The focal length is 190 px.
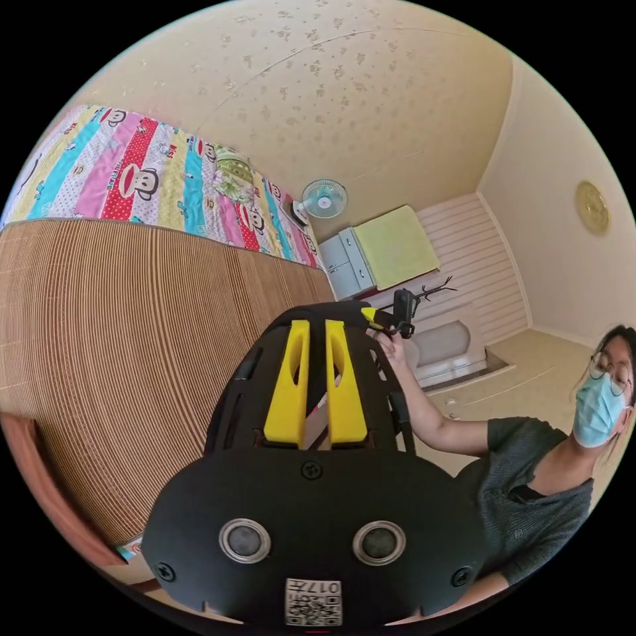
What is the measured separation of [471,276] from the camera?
233.5cm

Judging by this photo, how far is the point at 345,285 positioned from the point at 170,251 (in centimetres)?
226.9

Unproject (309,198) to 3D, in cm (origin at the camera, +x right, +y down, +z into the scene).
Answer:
(-9.0, -103.1, 132.9)

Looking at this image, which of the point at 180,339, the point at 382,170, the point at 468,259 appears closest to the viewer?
the point at 180,339

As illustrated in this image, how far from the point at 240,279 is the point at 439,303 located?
9.645 feet

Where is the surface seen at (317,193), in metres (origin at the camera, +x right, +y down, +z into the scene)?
(-0.019, -1.045, 1.285)

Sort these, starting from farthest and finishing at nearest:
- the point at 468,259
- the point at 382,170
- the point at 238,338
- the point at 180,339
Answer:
the point at 468,259 > the point at 382,170 > the point at 238,338 > the point at 180,339

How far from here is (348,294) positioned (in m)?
2.52

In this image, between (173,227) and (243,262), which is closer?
(173,227)

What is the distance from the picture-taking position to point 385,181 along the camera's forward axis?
1.66 metres

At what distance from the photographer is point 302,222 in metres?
1.49

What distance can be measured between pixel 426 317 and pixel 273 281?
2.67 m

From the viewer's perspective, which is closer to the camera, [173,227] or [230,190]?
[173,227]

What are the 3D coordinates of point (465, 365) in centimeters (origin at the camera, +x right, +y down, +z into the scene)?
(238.7, 67.5, 247.4)

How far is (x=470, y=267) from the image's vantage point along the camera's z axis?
2.32m

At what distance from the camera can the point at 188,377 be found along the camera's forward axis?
0.44m

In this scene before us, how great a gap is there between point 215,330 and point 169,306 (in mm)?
176

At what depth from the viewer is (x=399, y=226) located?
7.540 ft

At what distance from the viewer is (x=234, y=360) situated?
0.60 m

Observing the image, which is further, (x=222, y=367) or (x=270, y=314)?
(x=270, y=314)

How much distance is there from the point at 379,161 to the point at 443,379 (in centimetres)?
314.9

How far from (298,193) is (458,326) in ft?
9.59

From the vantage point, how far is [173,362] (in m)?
0.42
